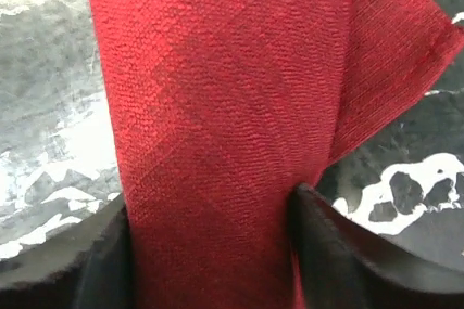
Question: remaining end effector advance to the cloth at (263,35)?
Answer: around 0.7 centimeters

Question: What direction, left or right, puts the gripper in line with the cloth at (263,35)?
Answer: right

